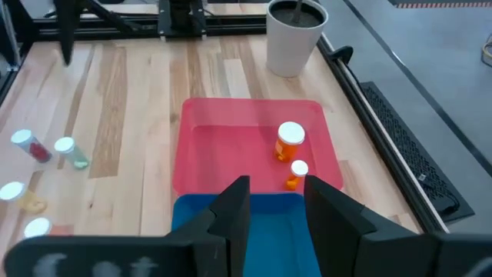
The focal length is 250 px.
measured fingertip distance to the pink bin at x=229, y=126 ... 42.3 cm.
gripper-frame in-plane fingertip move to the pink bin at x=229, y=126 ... Left: 5.5 cm, down: 9.6 cm.
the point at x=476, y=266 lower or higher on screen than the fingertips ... Lower.
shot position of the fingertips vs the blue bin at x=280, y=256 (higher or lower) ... Higher.
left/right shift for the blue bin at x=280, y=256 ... Right: 3.5 cm.
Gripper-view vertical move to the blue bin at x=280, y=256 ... Down.
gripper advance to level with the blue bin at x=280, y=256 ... 19.1 cm.
